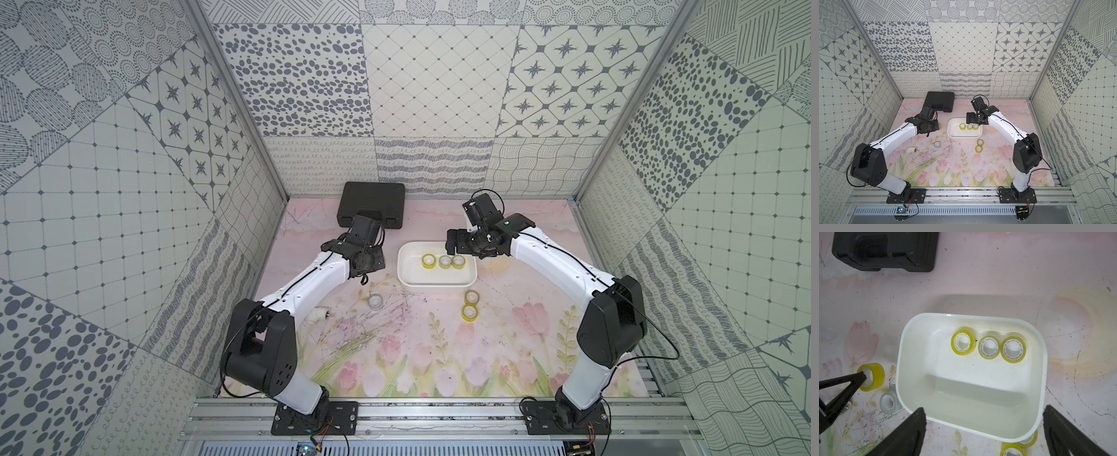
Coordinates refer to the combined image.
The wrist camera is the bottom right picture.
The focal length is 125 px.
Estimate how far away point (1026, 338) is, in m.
0.230
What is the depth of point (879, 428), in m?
0.310
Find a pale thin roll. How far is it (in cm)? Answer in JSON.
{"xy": [981, 350], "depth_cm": 24.7}
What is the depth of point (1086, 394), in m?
0.214
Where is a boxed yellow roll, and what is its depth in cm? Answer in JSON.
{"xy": [963, 354], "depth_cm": 24.7}
